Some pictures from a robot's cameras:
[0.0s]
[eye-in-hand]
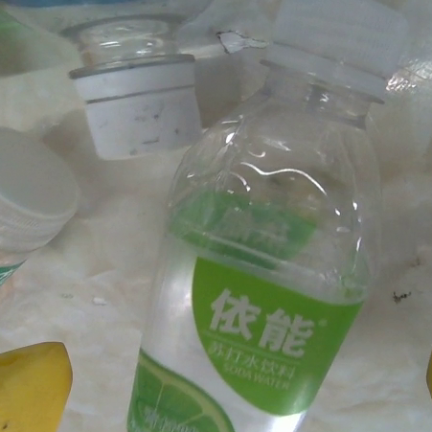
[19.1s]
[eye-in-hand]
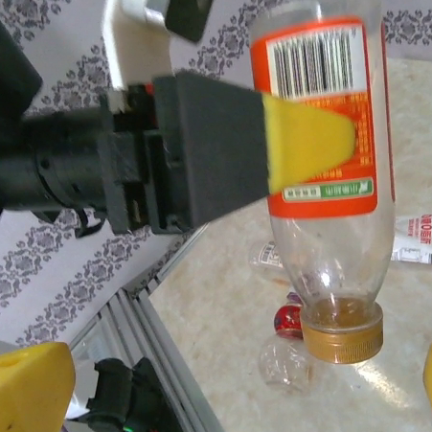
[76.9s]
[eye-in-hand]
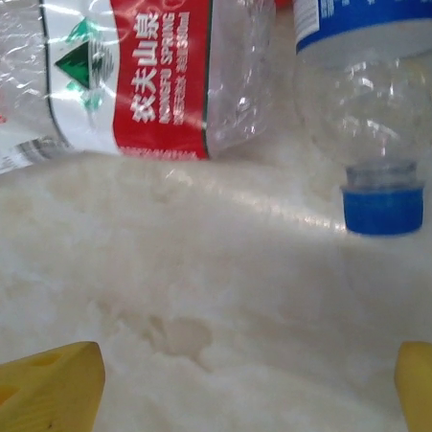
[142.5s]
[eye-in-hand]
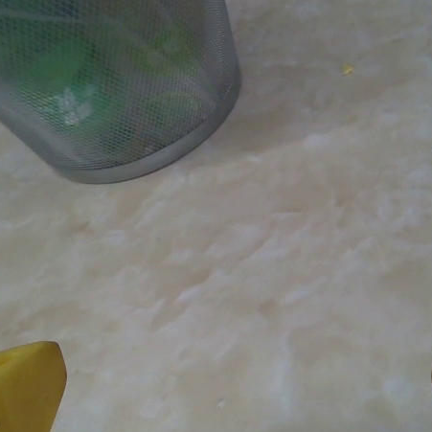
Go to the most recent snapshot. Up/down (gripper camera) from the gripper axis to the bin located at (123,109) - Up.
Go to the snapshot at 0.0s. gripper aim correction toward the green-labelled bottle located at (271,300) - 0.005 meters to the right; 0.015 meters up.
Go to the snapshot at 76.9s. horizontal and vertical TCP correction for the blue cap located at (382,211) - 0.050 meters to the right; 0.014 meters up.
